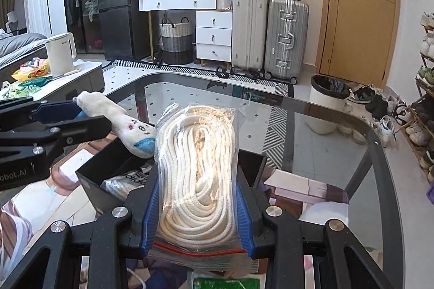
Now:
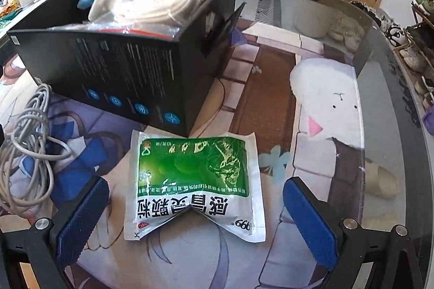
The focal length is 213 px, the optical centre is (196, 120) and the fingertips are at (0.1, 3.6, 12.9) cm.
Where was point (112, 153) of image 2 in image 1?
[172, 282]
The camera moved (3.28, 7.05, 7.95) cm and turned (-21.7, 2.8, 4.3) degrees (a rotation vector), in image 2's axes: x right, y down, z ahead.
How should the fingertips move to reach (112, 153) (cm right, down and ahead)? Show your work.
In image 1: (172, 282)
Lens distortion: significant, but it mostly cancels in the depth
Without the rotation = (172, 282) rotated by (21.7, -2.8, -4.3) degrees = (174, 181)
Parallax in x = 174 - 112 = 62 px
Pixels from centre = 174 - 196 = -22 px
Depth = (focal length · move right - pixels from centre · move ahead) / parallax = (213 · 3.28 - (-22) · 7.95) / 62 = (698.64 - (-174.9)) / 62 = 873.54 / 62 = 14.1 cm
Right of the camera ≈ -5.9 cm
Down from the camera ≈ 2.3 cm
Offset = (right, down, depth) - fingertips = (-5.9, 2.3, 14.1) - (0.1, 3.6, 12.9) = (-6.0, -1.3, 1.2) cm
Would closing now pinch that exact spot? no
